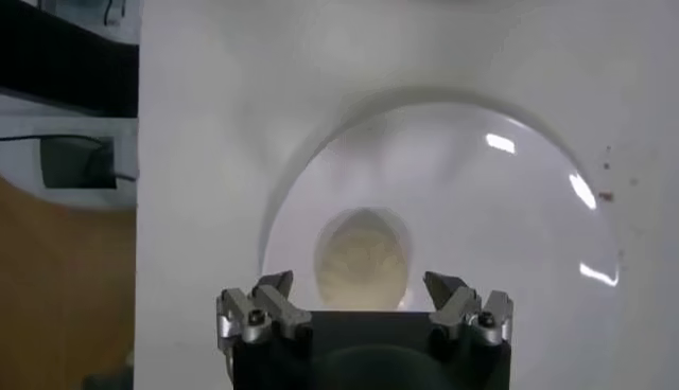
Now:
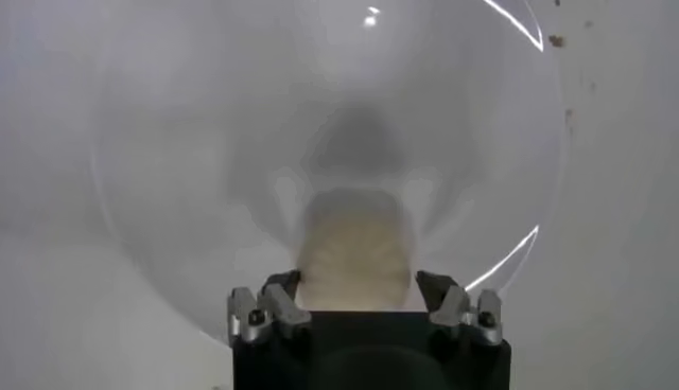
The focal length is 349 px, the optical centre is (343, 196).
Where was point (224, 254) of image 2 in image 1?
hidden
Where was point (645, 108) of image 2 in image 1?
out of view
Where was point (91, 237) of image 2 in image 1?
hidden
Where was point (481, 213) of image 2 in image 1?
[556, 339]
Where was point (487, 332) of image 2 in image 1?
on the gripper
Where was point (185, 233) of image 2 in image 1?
hidden
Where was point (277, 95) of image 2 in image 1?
[392, 246]
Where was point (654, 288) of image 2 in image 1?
out of view
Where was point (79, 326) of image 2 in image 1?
out of view
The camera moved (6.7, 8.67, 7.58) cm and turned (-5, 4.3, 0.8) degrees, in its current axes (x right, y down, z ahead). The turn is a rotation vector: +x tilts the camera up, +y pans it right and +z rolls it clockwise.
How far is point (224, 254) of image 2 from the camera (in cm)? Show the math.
Same point in image 1: hidden, so can't triangulate
Depth by eye: about 24.6 cm
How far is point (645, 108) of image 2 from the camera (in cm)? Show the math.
Same point in image 1: out of view, so can't triangulate
Depth by eye: about 27.9 cm
